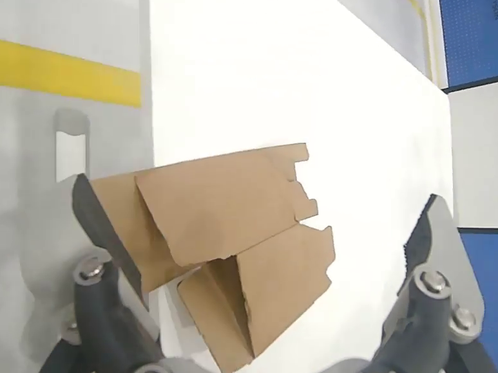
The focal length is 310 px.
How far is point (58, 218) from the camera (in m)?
0.09
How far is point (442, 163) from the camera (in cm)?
86.1
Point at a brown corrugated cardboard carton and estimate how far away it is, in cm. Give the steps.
Location: (229, 214)
Edges: (197, 160), (256, 355)
Span in pixels = sqrt((256 - 197)^2 + (355 - 160)^2) = 204 px
True span ≈ 14.7 cm
Depth = focal length * true span / span in pixels = 310 * 14.7 / 204 = 22.3 cm
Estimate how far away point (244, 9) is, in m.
0.28
